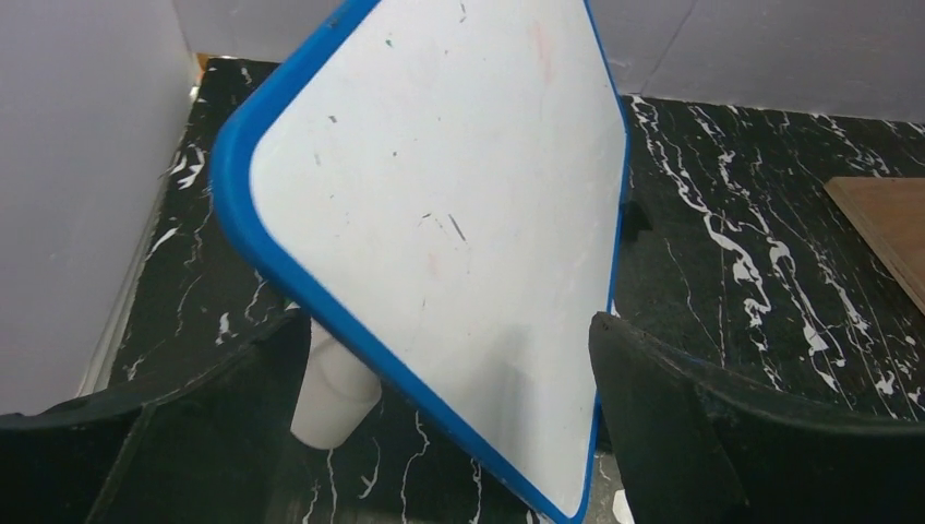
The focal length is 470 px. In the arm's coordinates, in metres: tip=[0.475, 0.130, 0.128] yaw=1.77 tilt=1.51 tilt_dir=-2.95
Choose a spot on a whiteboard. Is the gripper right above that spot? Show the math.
Whiteboard: at (419, 157)
Going straight down, the gripper lands at: (446, 322)
Error right in the picture: about -0.015 m
Error up in the picture: about 0.032 m
Picture right, in the arm's axes = (cos(yaw), sin(yaw)) = (cos(1.77), sin(1.77)) = (-0.198, 0.980)
Picture up, in the arm's axes = (-sin(yaw), cos(yaw)) = (-0.980, -0.198)
Move = error right * picture right + error up * picture up = -0.015 * (-0.198, 0.980) + 0.032 * (-0.980, -0.198) = (-0.028, -0.021) m
Goal = tip + move = (0.475, 0.130) + (-0.028, -0.021) = (0.447, 0.109) m
Length of the move = sqrt((-0.028)^2 + (-0.021)^2) = 0.035 m
Lined up (within 0.02 m)? 0.035 >= 0.02, so no
